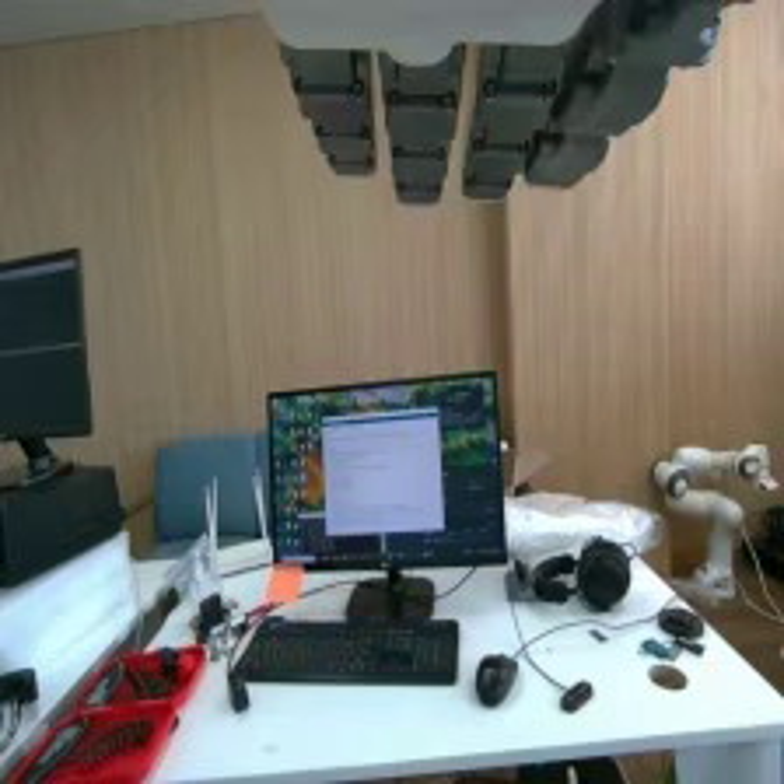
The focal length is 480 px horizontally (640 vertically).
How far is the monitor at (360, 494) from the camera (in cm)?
111.0
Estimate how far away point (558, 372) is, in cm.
260.5
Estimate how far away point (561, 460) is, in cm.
262.0
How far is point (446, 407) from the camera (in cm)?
107.6
